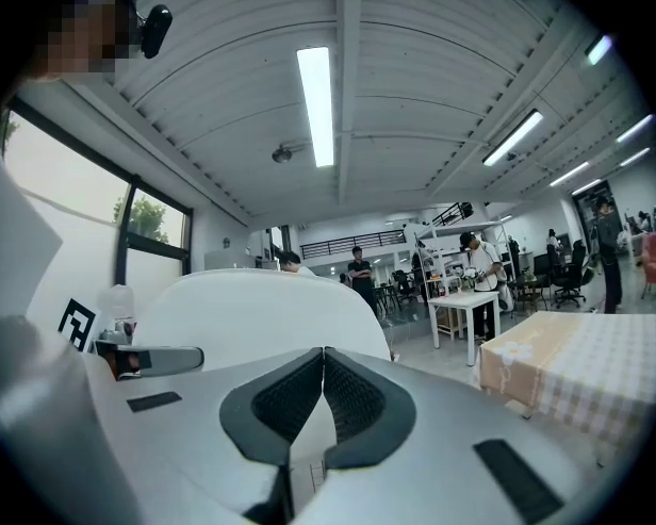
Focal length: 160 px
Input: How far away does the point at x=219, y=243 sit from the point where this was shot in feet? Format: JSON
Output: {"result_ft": 6.6}
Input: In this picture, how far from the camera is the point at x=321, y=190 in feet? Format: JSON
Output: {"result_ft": 8.5}
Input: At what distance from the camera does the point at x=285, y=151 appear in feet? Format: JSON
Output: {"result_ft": 4.3}
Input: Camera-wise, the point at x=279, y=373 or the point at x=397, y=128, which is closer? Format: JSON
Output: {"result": "point at x=279, y=373"}
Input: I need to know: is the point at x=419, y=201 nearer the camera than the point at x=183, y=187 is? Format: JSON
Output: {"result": false}
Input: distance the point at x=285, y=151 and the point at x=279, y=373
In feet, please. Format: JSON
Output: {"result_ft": 5.5}
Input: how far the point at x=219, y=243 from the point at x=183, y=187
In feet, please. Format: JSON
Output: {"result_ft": 2.9}
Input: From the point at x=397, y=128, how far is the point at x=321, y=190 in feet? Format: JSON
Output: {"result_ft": 4.9}
